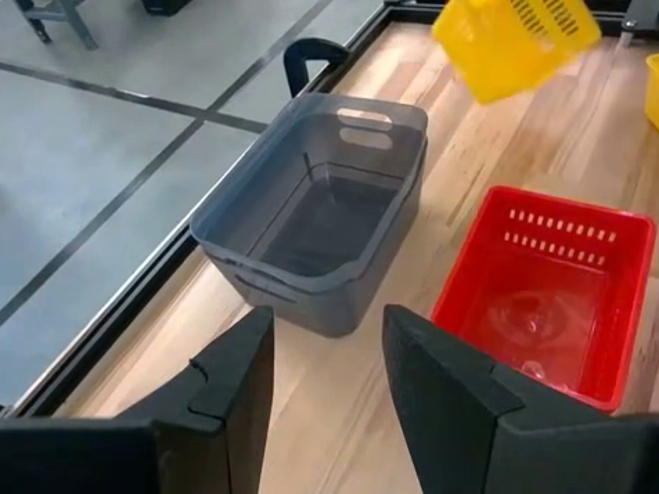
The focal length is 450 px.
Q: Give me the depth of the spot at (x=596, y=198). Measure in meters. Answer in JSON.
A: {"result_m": 0.43}
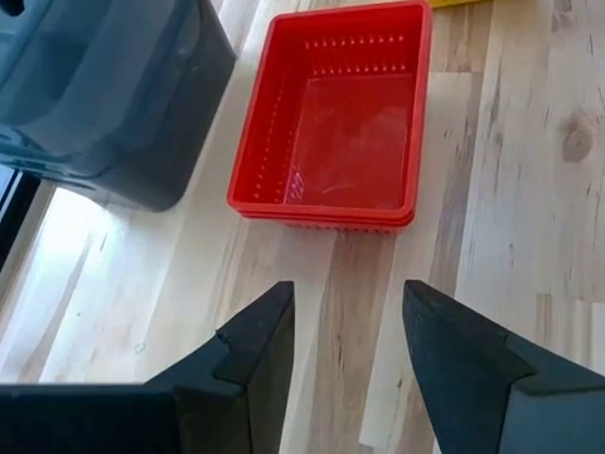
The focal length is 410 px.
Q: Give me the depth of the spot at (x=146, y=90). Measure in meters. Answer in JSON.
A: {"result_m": 0.29}
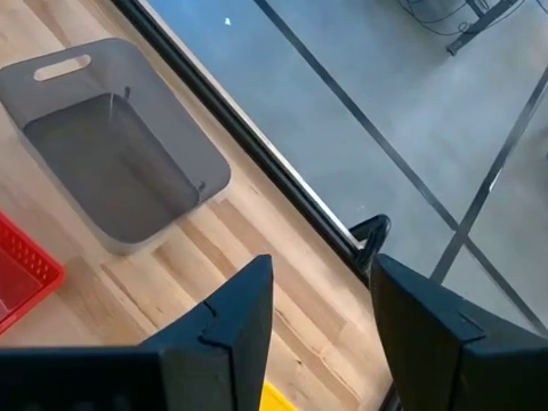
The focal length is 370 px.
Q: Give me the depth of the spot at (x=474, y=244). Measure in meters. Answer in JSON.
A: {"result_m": 2.11}
